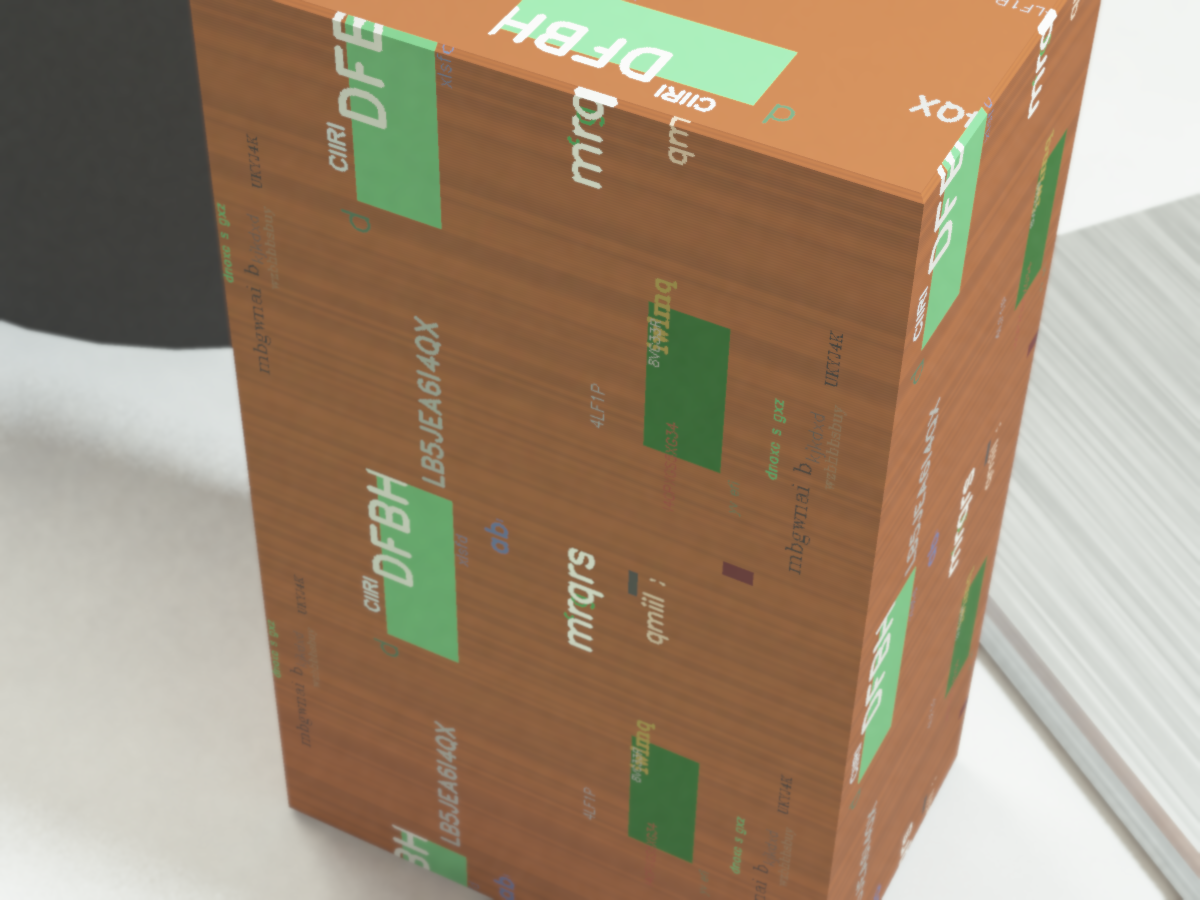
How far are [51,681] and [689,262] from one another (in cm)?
19.6

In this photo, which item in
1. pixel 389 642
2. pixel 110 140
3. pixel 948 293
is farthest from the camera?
pixel 110 140

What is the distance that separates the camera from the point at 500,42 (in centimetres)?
27.7

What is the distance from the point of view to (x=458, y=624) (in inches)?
13.64

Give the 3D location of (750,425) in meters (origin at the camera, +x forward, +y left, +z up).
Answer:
(0.291, -0.019, 0.003)

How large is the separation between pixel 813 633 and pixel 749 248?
0.203 feet

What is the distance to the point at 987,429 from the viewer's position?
33.5 cm

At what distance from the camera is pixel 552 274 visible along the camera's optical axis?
0.291m

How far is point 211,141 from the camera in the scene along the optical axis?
0.306 metres

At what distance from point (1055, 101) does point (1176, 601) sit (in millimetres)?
154

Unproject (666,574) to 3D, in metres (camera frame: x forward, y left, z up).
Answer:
(0.316, -0.009, -0.017)

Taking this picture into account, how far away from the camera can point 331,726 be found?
0.381 metres

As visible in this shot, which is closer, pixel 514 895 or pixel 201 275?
pixel 514 895

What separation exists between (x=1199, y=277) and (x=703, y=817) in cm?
21.2

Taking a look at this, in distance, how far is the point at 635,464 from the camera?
0.306 meters

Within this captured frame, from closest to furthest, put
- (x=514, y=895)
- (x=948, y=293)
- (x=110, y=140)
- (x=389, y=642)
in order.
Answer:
1. (x=948, y=293)
2. (x=389, y=642)
3. (x=514, y=895)
4. (x=110, y=140)

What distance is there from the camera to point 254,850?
398 millimetres

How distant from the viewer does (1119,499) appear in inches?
17.64

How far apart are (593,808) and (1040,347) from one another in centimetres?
17.2

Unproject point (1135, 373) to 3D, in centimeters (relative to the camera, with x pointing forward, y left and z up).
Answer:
(47.6, -11.1, 1.6)

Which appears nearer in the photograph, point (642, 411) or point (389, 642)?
point (642, 411)

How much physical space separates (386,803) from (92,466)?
11.9 centimetres

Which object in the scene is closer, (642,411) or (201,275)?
(642,411)
